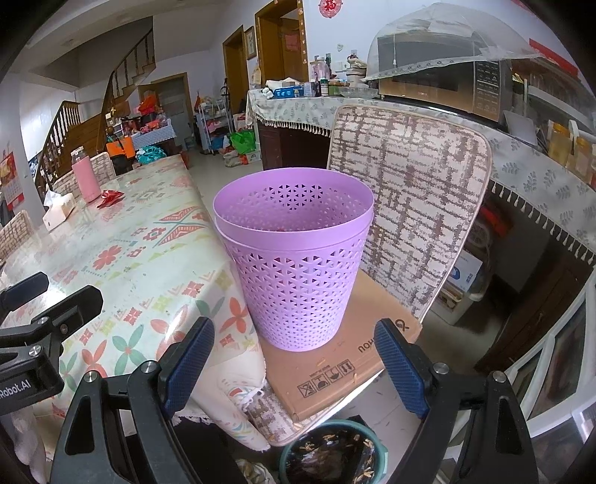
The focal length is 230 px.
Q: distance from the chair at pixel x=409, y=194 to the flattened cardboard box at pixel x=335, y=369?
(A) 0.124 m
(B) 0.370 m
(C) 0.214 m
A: (B)
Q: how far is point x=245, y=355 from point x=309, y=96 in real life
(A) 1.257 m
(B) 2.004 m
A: (A)
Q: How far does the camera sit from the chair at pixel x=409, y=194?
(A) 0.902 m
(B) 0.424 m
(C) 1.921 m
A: (B)
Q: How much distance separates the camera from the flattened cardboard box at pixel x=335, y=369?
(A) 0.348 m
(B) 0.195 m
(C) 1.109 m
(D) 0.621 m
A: (A)
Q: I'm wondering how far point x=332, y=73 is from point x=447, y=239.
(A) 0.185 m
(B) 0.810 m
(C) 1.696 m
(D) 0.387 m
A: (C)
